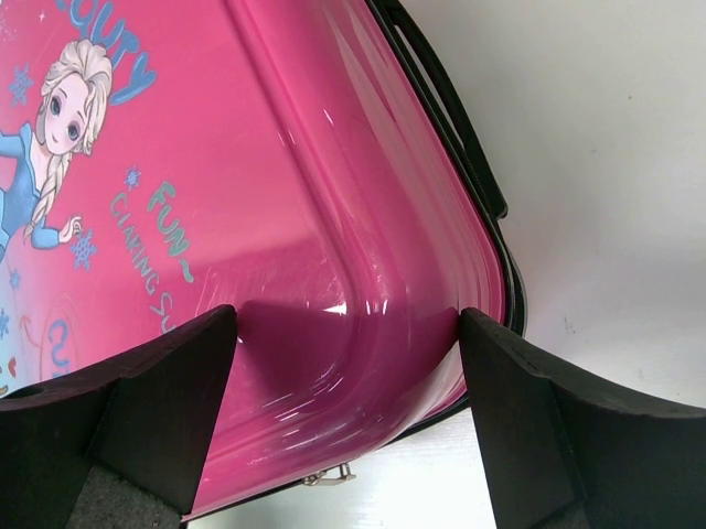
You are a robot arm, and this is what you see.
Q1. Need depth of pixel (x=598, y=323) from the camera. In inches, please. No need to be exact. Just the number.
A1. 12

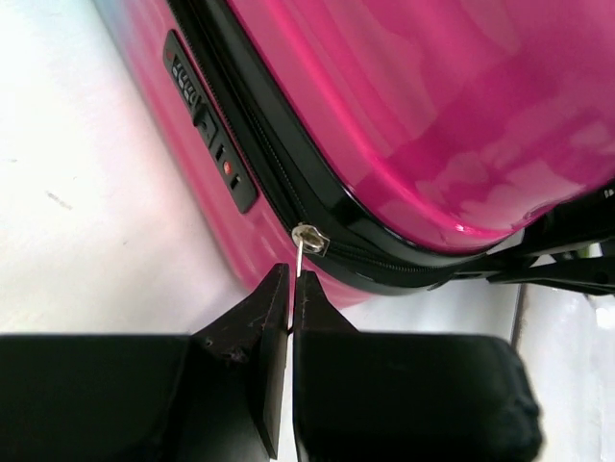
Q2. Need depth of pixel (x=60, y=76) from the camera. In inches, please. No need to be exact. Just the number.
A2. 10

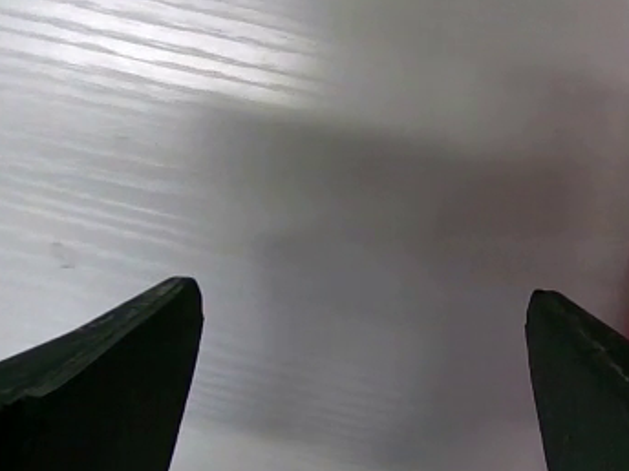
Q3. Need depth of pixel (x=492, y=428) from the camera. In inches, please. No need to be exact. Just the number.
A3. 8

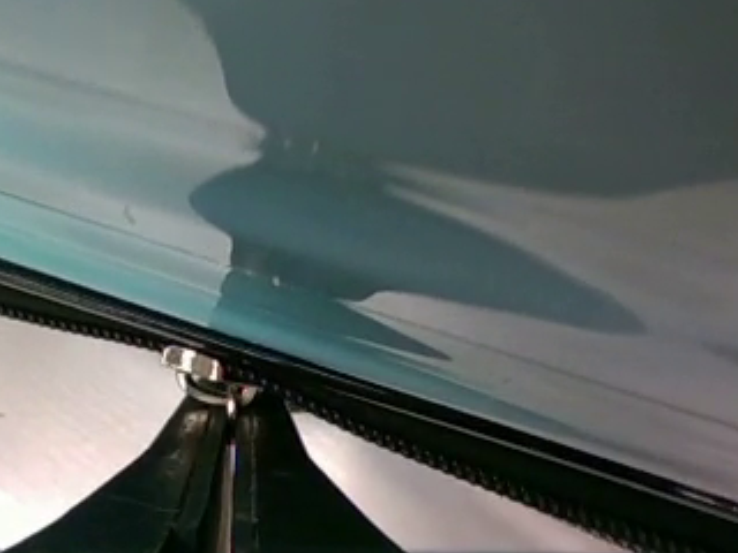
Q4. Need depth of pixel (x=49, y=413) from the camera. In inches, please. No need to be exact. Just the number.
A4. 10

